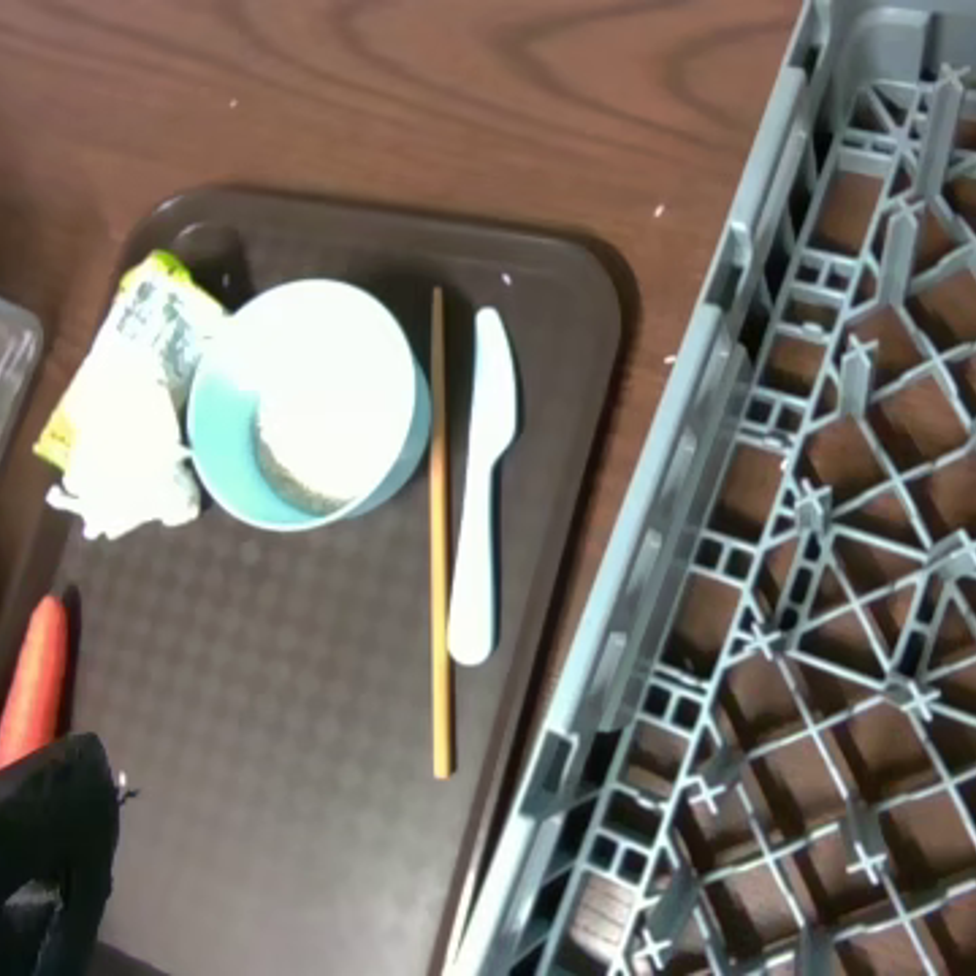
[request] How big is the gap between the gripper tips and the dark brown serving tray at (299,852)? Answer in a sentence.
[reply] It's 377 mm.
